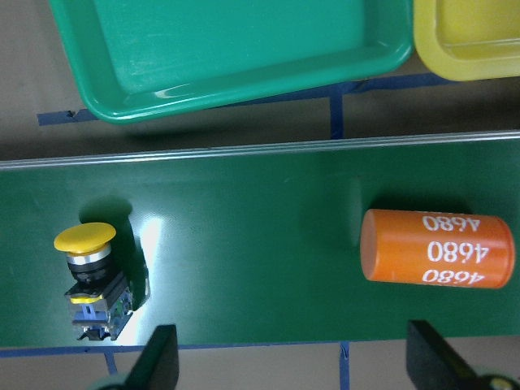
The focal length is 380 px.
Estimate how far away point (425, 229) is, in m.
0.230
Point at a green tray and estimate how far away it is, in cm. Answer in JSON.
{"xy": [147, 60], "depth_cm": 29.7}
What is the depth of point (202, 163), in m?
0.252
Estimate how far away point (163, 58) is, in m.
0.296
